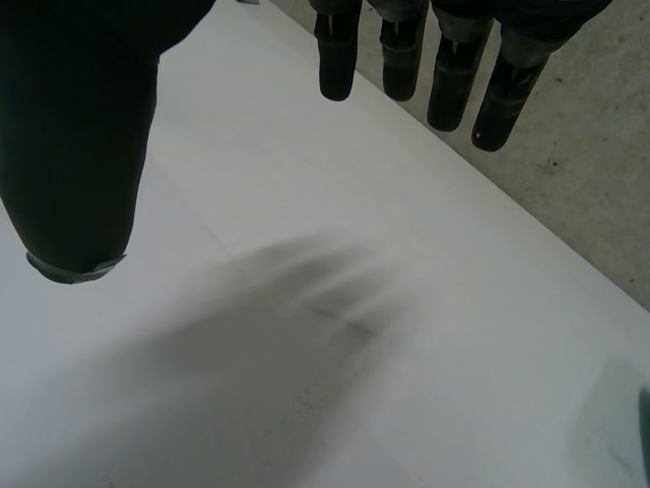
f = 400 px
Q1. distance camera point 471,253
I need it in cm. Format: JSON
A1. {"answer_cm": 39.1}

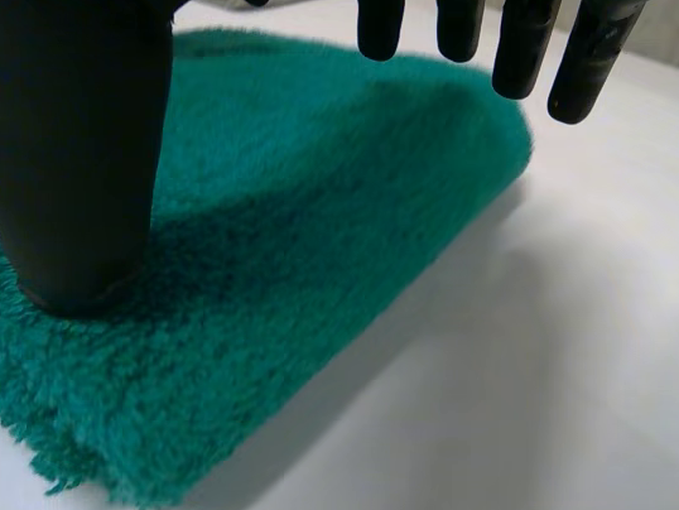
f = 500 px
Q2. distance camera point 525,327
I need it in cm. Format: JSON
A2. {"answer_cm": 16.5}

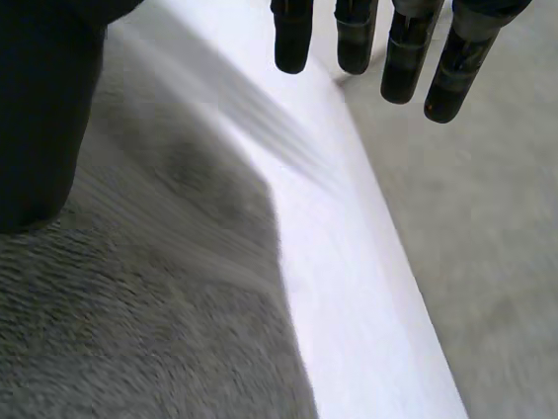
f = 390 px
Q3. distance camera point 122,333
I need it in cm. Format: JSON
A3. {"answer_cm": 17.0}

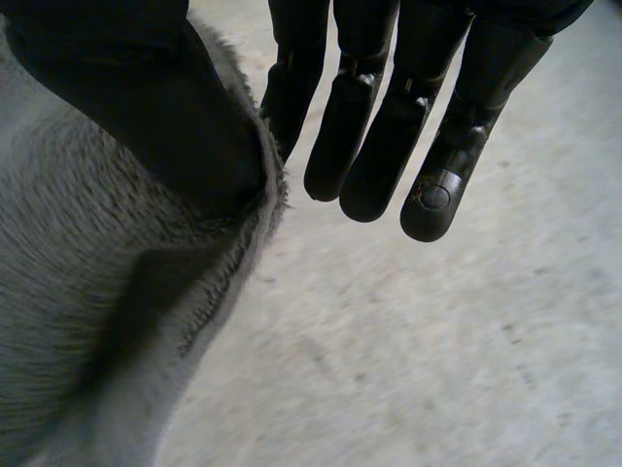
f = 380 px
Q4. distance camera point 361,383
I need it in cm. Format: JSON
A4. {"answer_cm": 52.6}

